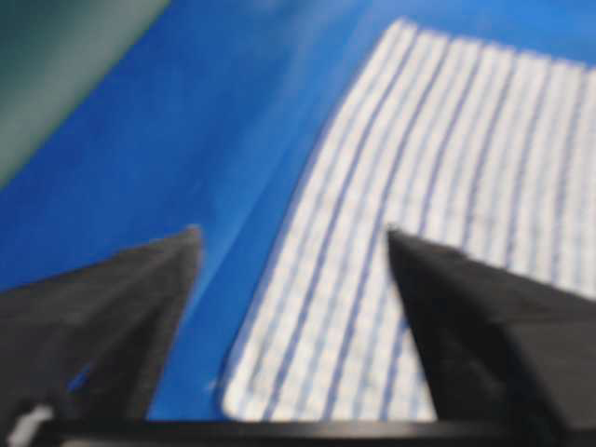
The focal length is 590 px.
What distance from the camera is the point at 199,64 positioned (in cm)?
46.4

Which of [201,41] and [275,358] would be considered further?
[201,41]

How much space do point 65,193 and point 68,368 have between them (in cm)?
31.7

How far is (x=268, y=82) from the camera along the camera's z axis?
17.77 inches

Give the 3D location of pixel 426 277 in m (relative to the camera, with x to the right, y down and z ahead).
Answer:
(0.030, 0.012, 0.129)

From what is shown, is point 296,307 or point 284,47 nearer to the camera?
point 296,307

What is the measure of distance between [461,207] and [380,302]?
8.9cm

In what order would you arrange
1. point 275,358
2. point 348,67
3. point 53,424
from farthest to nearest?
point 348,67 > point 275,358 > point 53,424

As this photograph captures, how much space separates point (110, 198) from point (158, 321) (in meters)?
0.260

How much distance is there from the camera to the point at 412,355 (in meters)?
0.320

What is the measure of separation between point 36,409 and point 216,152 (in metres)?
0.328

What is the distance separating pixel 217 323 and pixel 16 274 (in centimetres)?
12.4

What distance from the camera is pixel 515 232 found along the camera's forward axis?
0.367 meters

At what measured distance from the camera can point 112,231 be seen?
36.8cm

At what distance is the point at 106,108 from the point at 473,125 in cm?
26.6

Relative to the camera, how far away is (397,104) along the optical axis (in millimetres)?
437

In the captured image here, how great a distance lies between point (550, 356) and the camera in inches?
3.47

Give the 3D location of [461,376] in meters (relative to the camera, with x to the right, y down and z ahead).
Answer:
(0.037, 0.033, 0.128)

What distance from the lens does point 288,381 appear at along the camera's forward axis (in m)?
0.313

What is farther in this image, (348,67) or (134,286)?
(348,67)

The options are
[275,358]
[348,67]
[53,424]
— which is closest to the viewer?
[53,424]

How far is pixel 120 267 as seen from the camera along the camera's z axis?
124 mm

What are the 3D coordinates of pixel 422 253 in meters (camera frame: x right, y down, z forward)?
(0.030, 0.007, 0.134)
